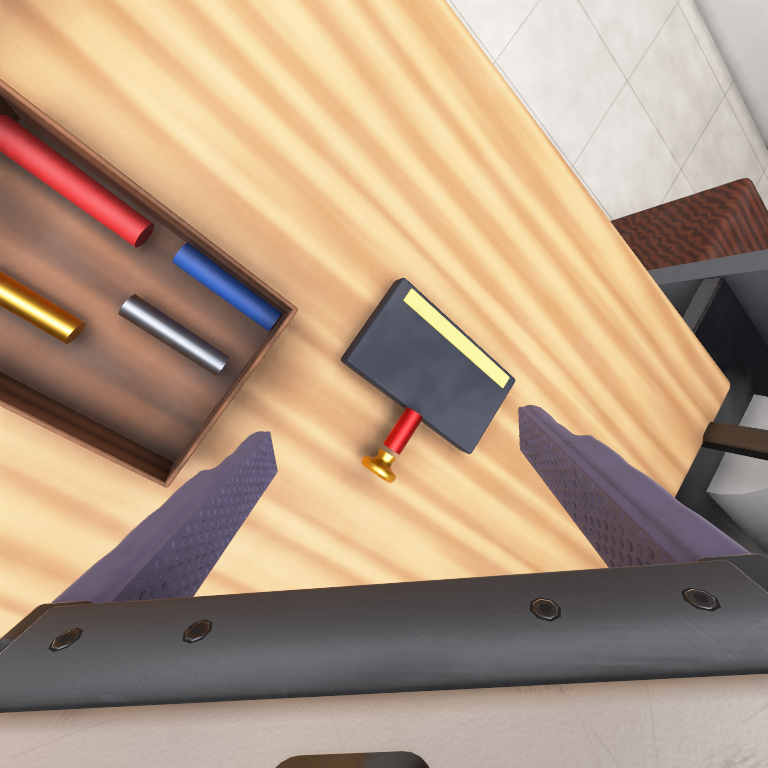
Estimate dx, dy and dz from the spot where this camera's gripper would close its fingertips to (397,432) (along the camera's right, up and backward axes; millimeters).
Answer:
(5, -7, -93)

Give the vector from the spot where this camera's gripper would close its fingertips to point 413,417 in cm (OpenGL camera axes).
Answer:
(1.7, 0.4, -9.4)

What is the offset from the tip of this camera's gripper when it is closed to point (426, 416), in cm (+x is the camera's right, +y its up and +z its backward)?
(2.9, 0.3, -11.0)

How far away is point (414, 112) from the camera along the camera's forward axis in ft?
1.01

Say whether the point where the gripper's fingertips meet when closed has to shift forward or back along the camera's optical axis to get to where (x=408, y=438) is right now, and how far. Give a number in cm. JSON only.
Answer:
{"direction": "forward", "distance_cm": 9.5}

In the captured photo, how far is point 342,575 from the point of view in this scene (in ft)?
1.05

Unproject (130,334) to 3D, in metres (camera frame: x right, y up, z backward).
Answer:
(-0.159, 0.031, -0.246)

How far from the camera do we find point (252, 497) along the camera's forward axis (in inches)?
6.91

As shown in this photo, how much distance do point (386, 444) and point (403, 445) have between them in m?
0.01

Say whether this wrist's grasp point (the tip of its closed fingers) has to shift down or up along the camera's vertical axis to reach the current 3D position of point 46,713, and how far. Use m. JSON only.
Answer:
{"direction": "down", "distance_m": 0.018}

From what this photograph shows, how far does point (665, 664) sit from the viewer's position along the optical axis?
53 millimetres

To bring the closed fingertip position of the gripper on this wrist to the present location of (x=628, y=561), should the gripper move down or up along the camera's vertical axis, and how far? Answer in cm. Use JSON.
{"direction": "down", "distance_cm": 1.7}

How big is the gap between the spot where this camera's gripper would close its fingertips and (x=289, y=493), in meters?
0.13

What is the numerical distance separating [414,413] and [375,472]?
2.11 inches

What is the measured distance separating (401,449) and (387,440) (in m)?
0.01

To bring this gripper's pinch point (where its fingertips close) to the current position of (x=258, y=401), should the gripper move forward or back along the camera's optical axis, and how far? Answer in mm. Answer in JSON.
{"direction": "forward", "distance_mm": 76}

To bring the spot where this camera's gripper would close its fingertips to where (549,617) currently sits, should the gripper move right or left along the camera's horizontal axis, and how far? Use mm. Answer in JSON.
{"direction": "right", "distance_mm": 21}

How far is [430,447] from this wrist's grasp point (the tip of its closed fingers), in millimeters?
141

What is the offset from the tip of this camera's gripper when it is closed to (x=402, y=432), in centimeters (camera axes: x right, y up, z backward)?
(0.9, -0.7, -9.2)

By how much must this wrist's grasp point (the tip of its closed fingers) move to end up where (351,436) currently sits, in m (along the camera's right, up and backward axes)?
(-0.031, -0.012, -0.105)
